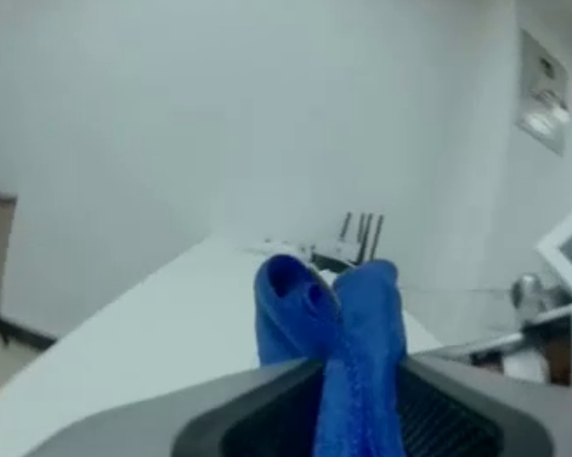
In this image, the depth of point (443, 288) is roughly 41.3 inches.
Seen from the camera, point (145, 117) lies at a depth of 37.2 inches.
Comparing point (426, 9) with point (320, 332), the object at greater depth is point (426, 9).
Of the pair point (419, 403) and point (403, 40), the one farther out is point (403, 40).
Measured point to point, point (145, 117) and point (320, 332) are 43.7 inches apart.
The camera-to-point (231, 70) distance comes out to 37.2 inches.
